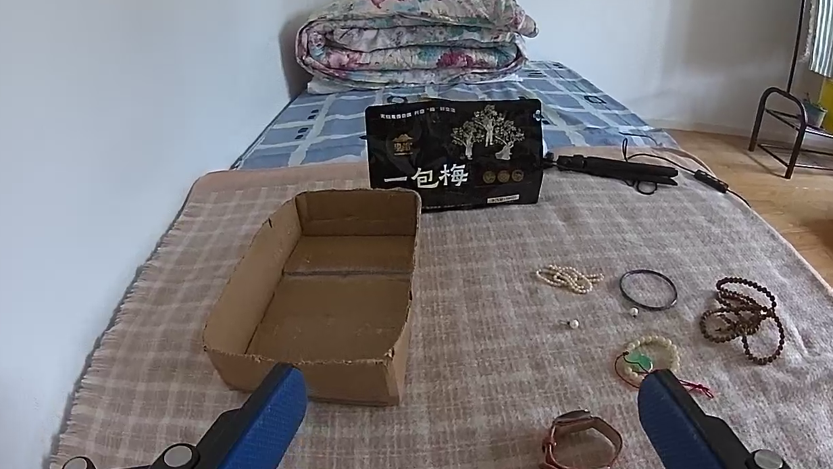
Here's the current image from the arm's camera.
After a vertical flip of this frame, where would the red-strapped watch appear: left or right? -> right
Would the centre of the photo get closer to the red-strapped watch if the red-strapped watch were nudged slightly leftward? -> yes
